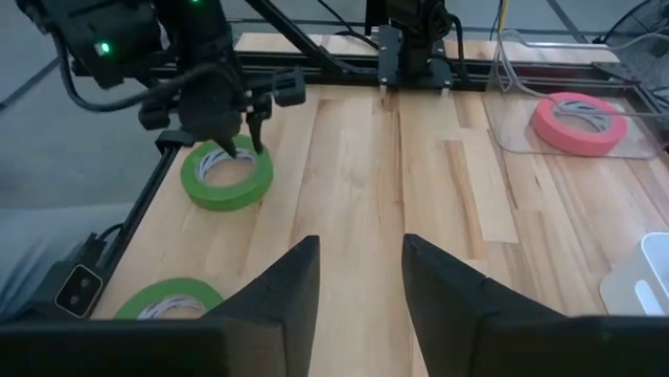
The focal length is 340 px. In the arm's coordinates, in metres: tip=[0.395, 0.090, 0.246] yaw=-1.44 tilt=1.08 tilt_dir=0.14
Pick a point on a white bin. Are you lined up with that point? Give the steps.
White bin: at (632, 288)
Spot straight below the gripper: below the picture
Error right in the picture ≈ 0.266 m
Error up in the picture ≈ 0.082 m
Picture right, in the arm's axes = (cos(yaw), sin(yaw)) = (cos(-1.44), sin(-1.44)) = (0.130, -0.991)
Picture up, in the arm's axes = (-sin(yaw), cos(yaw)) = (0.991, 0.130)
Move = error right × picture right + error up × picture up = 0.266 × (0.130, -0.991) + 0.082 × (0.991, 0.130) = (0.116, -0.253) m
New position = tip + move = (0.395, 0.090) + (0.116, -0.253) = (0.511, -0.163) m
Distance to move = √(0.116² + (-0.253)²) = 0.278 m
Lined up (within 0.02 m)? 0.278 ≥ 0.02, so no
